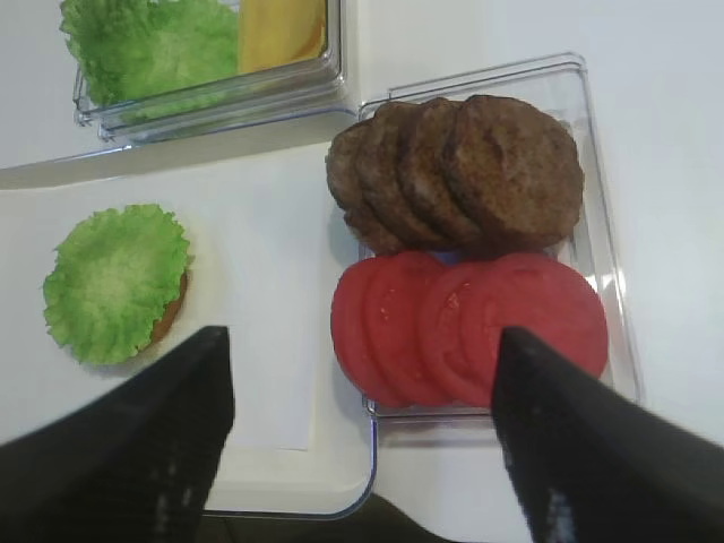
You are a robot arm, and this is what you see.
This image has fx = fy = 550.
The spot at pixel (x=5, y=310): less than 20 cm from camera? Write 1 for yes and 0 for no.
0
